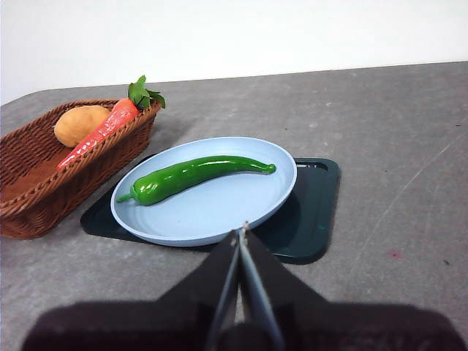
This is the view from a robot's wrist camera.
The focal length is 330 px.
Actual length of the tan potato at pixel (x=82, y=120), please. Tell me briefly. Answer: 0.075 m or so.
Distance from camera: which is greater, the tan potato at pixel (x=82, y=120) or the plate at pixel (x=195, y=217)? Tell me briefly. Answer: The tan potato is deeper.
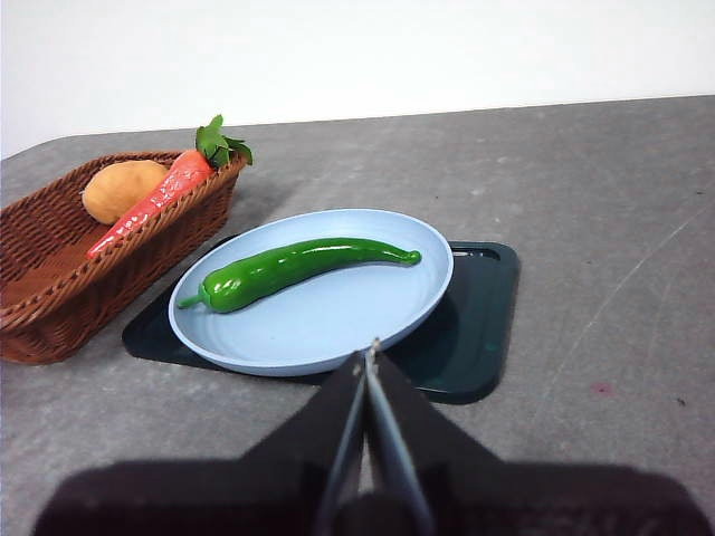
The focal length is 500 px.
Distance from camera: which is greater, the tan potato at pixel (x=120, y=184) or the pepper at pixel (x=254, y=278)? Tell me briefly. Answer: The tan potato is deeper.
